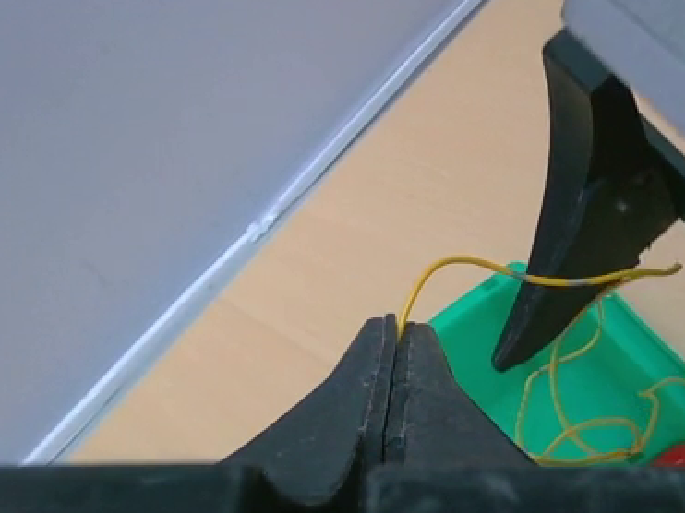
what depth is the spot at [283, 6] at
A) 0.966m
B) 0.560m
B)

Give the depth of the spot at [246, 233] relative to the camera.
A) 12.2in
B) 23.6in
B)

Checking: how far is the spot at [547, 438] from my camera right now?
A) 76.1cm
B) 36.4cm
B)

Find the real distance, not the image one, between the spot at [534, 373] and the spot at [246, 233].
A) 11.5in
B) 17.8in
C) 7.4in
A)

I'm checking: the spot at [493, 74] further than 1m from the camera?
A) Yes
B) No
B)

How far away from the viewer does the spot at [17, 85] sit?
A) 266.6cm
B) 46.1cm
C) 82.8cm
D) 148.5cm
B)

